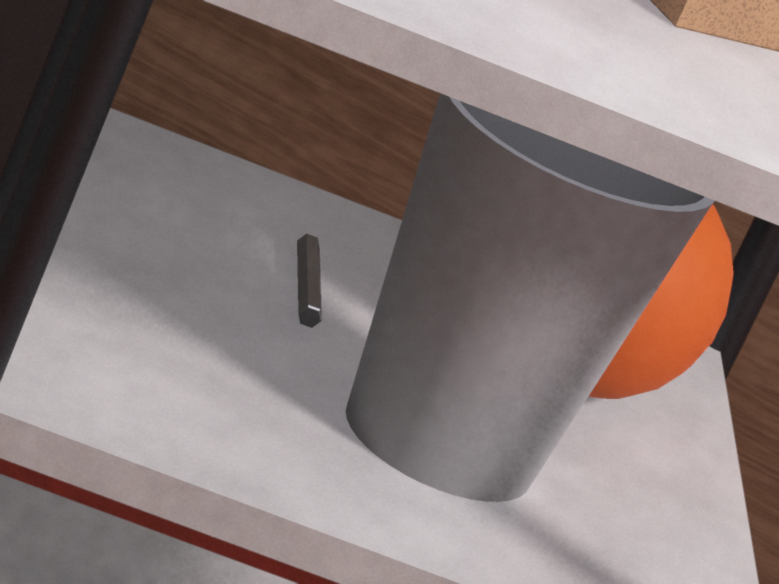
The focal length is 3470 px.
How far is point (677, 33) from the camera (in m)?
0.962
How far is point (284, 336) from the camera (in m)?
1.033
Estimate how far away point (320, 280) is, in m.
1.069
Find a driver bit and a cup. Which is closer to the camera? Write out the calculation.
Driver bit: pixel (309, 281), depth ≈ 106.0 cm
Cup: pixel (506, 299), depth ≈ 95.0 cm
Comparison: 95.0 < 106.0
Answer: cup
